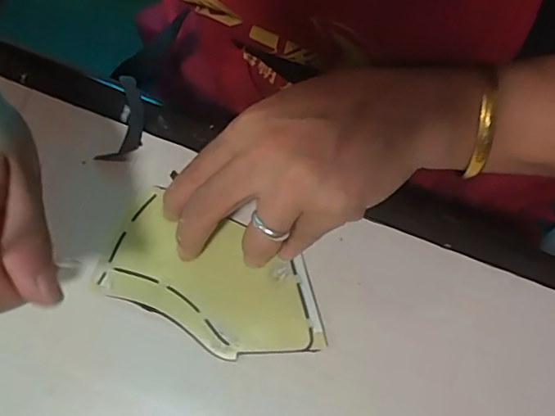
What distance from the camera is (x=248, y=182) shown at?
0.821 ft

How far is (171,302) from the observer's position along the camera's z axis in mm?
299

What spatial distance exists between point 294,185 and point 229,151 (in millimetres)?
44

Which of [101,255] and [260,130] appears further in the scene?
[101,255]

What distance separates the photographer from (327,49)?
25.2cm

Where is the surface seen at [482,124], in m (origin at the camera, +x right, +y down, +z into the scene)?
(0.097, -0.039, 0.247)

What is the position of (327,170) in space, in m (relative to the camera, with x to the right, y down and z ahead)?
(0.023, -0.017, 0.237)

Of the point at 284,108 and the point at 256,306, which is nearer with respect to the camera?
the point at 284,108

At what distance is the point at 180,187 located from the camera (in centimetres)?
28.5

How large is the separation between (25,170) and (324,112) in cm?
13.5

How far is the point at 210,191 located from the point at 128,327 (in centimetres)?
9.6

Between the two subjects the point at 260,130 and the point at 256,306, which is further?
the point at 256,306

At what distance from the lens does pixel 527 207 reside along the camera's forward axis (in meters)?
0.461

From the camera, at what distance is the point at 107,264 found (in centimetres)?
30.2

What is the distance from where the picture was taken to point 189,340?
0.968ft

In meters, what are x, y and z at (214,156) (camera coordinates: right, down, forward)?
(-0.033, -0.027, 0.270)

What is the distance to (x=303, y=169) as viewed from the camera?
23.7 centimetres

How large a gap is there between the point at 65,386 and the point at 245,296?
0.111 meters

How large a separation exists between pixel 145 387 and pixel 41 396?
0.191 feet

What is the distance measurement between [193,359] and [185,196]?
0.093 m

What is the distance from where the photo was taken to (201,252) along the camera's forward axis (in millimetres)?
304
